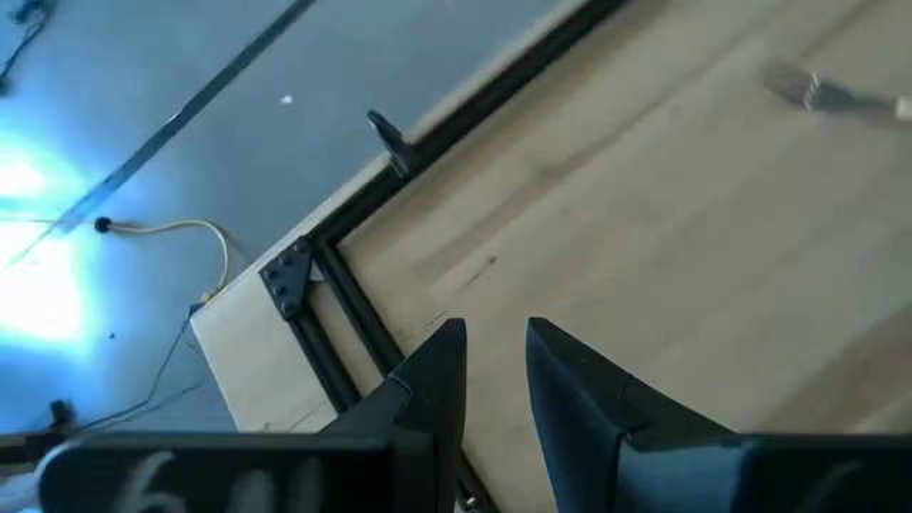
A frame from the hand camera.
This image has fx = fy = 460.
Distance between end-effector fingertips and the fork at pixel [802, 87]? Use centimeters. 39.3
How far away is the black frame rail at pixel [287, 275] from the hand's fingertips? Use centimeters. 38.2
